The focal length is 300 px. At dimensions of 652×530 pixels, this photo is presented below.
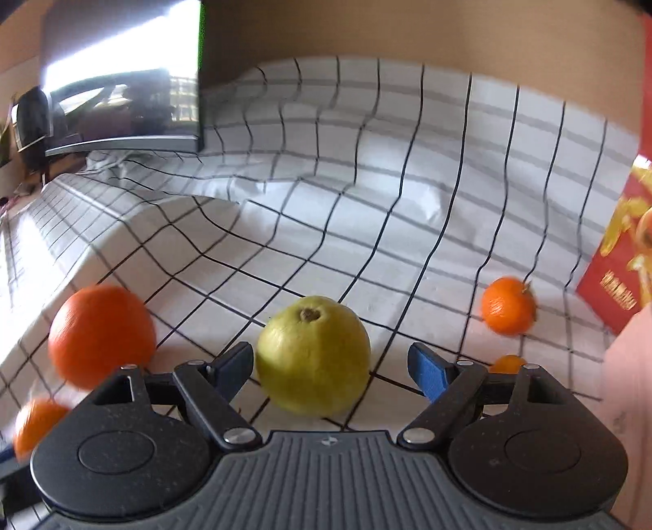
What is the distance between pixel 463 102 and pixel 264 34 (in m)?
0.248

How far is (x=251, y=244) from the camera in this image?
0.276 metres

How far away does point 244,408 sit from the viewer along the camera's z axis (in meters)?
0.155

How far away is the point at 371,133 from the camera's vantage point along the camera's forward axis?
0.250m

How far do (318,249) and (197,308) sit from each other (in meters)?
0.114

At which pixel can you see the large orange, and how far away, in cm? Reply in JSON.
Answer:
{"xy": [102, 335], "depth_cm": 13.0}

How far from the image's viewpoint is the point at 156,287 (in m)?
0.230

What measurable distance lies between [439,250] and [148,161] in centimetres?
44.2

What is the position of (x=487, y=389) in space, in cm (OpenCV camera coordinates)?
(4.8, 3.5, 7.8)

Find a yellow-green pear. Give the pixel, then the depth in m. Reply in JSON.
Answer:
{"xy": [314, 355], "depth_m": 0.121}

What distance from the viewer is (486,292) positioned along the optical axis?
7.72 inches

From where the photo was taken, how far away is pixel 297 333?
4.88 inches

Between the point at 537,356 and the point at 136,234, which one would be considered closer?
the point at 537,356

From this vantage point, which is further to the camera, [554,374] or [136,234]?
[136,234]

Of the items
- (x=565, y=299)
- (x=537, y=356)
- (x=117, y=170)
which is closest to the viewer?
(x=537, y=356)

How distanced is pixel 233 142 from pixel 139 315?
0.249m

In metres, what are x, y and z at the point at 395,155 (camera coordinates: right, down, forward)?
(0.056, -0.100, 0.244)

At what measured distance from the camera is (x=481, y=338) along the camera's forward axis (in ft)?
0.624

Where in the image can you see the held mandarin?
(37, 422)

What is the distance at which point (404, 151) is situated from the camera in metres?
0.241
